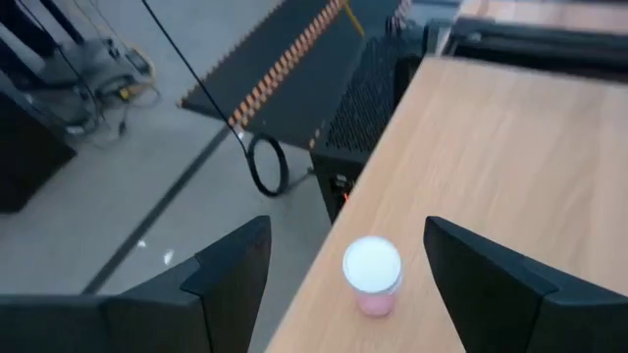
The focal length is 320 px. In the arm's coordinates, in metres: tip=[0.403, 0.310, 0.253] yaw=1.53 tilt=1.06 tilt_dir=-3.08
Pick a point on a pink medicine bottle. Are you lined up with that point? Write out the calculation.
Pink medicine bottle: at (372, 275)
Going straight down, the gripper lands at: (356, 284)
Error right in the image: about 0.008 m
Error up in the image: about 0.003 m
Image right, in the arm's axes = (cos(yaw), sin(yaw)) = (cos(1.53), sin(1.53)) = (0.041, 0.999)
Image up, in the arm's axes = (-sin(yaw), cos(yaw)) = (-0.999, 0.041)
Move = error right * image right + error up * image up = 0.008 * (0.041, 0.999) + 0.003 * (-0.999, 0.041) = (-0.003, 0.008) m
New position = tip + move = (0.403, 0.310) + (-0.003, 0.008) = (0.400, 0.318) m
Distance to move = sqrt((-0.003)^2 + 0.008^2) = 0.009 m
Lined up (within 0.02 m)? 0.009 < 0.02, so yes
